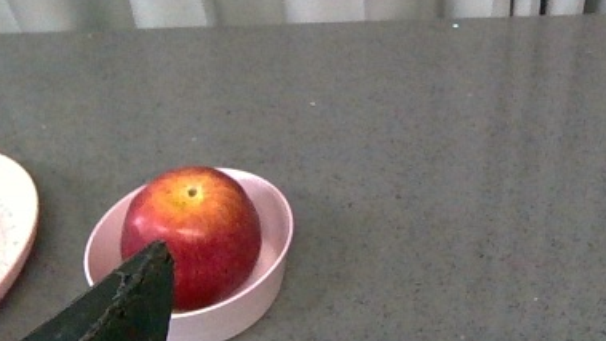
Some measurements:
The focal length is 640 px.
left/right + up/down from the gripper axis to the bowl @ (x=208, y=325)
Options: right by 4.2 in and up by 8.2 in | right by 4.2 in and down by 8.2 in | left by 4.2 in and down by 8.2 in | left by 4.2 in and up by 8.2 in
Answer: left by 4.2 in and down by 8.2 in
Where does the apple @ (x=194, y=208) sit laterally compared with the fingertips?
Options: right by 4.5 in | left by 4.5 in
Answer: left by 4.5 in
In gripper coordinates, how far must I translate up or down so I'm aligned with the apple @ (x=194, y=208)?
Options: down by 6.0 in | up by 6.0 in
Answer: down by 6.0 in
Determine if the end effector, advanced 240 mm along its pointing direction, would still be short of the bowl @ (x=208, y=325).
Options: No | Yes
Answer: No
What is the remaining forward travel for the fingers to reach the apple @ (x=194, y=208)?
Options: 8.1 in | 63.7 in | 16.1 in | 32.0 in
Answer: 8.1 in
